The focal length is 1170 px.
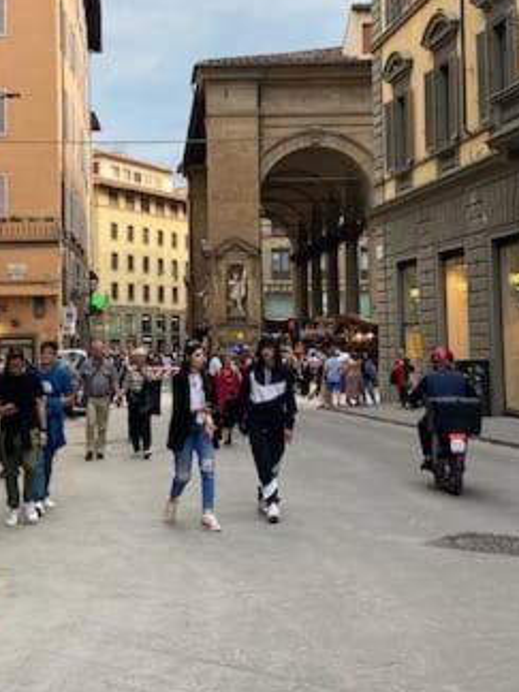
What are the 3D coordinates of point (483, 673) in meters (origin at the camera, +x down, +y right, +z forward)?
(1.64, 1.12, 6.16)

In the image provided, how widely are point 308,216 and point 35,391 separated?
66.9 m

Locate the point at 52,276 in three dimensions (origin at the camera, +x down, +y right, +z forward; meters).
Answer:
(-2.77, -8.27, 46.13)

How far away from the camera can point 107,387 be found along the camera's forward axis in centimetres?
1840

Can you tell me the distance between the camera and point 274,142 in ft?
175

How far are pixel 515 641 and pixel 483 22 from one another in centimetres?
2307

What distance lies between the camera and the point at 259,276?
5241 cm

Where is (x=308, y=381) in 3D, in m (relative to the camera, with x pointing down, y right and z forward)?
(1.27, 1.77, 43.53)

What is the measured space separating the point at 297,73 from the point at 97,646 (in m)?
48.8

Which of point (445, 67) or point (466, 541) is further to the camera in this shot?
point (445, 67)

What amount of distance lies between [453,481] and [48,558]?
19.2ft

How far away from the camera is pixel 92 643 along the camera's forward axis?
6618 millimetres

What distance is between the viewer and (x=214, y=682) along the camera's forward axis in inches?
231

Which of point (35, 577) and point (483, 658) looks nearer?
point (483, 658)

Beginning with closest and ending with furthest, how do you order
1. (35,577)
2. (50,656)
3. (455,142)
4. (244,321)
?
(50,656) → (35,577) → (455,142) → (244,321)

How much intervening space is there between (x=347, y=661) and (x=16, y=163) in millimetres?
42031

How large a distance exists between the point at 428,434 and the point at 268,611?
741cm

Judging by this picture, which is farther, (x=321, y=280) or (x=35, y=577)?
(x=321, y=280)

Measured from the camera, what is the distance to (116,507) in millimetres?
12578

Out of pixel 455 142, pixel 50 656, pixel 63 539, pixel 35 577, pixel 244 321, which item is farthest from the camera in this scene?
pixel 244 321

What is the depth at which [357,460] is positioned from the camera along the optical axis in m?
18.1

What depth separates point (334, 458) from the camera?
60.3 ft

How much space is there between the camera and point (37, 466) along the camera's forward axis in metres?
11.4
